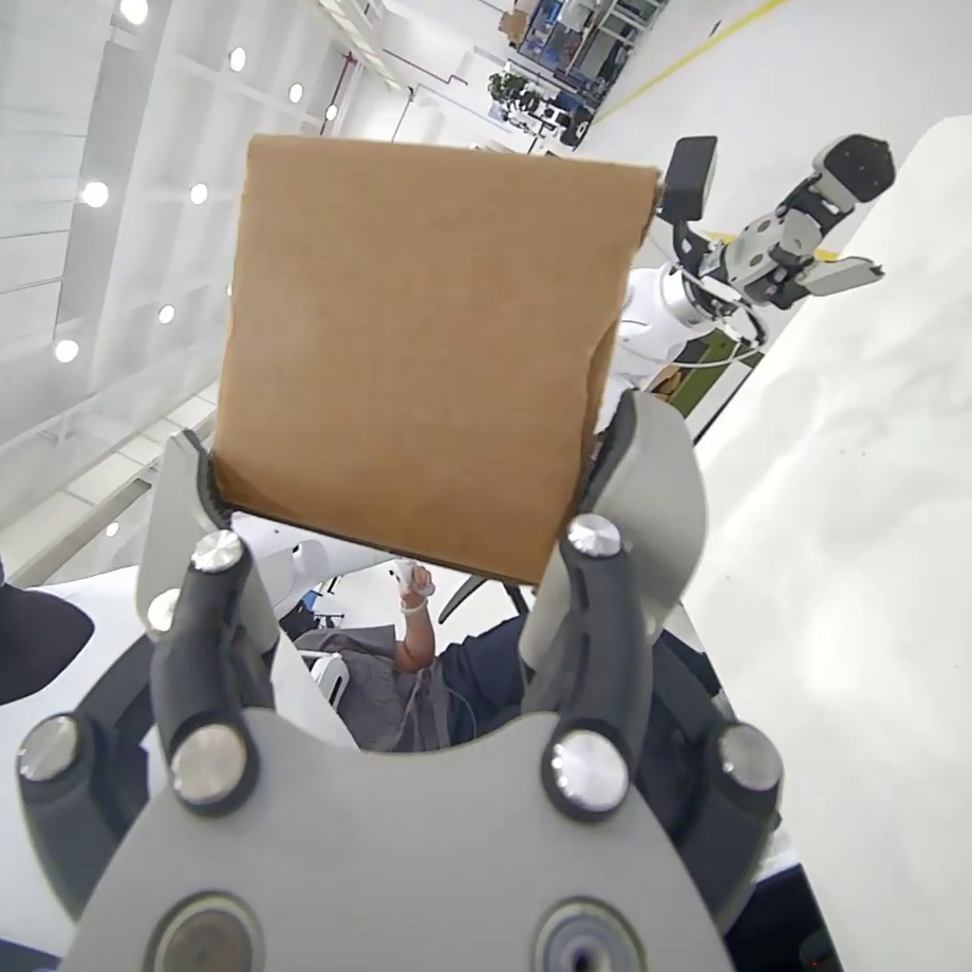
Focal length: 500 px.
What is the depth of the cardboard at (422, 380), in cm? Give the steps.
Actual size ~ 8.5 cm
Opposite edges: (399, 552), (455, 149)
Size in the image = sqrt((455 - 399)**2 + (552 - 149)**2) = 407 px
Depth = focal length * actual size / size in the image = 500 * 8.5 / 407 = 10.4 cm
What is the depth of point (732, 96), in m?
2.359
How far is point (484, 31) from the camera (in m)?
5.477
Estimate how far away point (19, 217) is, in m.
3.979
